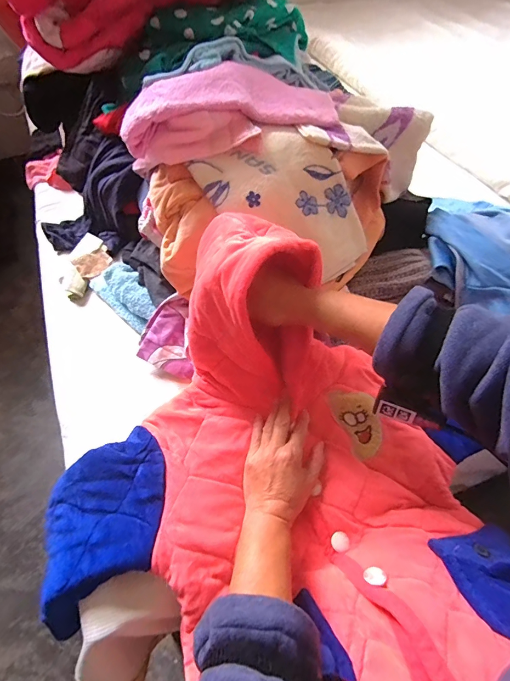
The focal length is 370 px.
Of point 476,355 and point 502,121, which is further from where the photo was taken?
point 502,121

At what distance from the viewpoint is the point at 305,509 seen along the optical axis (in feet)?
1.506

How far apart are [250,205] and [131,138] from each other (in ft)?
0.589

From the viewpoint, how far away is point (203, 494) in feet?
1.465

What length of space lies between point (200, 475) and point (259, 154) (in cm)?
42.4

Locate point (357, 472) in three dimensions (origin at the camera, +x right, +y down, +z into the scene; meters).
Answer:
(0.129, 0.166, 0.469)

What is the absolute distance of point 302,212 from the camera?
1.738 ft

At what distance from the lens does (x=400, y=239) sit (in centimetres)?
65.5

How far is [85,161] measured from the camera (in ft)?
2.442

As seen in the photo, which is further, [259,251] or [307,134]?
[307,134]

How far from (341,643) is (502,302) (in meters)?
0.488

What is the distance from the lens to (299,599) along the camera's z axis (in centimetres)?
38.6

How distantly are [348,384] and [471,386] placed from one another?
0.209m

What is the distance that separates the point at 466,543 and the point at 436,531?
31 mm

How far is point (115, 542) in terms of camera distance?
1.337 ft

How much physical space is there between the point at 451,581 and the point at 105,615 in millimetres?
357

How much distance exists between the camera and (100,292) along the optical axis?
66.1 centimetres

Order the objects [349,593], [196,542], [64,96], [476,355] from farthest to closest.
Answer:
[64,96] → [196,542] → [349,593] → [476,355]

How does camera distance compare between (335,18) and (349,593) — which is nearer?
(349,593)

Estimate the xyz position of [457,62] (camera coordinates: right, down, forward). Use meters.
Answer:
(0.722, -0.992, 1.331)

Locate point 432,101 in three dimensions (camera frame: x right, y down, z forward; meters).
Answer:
(0.718, -0.964, 1.504)

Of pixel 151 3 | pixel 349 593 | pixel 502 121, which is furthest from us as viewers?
pixel 502 121

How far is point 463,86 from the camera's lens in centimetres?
140.8
